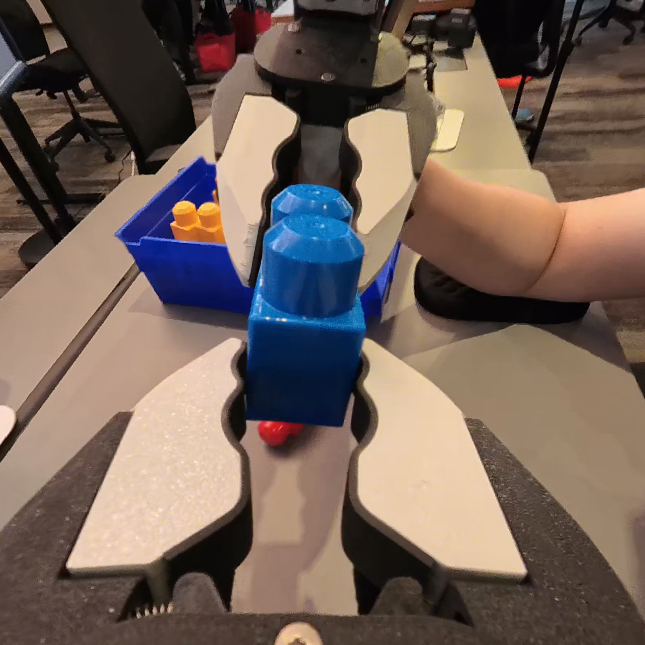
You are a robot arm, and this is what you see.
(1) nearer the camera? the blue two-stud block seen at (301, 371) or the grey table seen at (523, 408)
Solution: The blue two-stud block
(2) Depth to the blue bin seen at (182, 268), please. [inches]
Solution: Roughly 17.7 inches
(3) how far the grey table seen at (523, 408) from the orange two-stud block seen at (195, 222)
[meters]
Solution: Roughly 0.411 meters
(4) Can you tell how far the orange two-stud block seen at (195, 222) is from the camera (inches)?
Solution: Roughly 19.5 inches
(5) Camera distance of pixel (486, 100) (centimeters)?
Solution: Roughly 108.0 centimeters
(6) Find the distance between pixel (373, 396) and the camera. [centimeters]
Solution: Roughly 9.9 centimeters
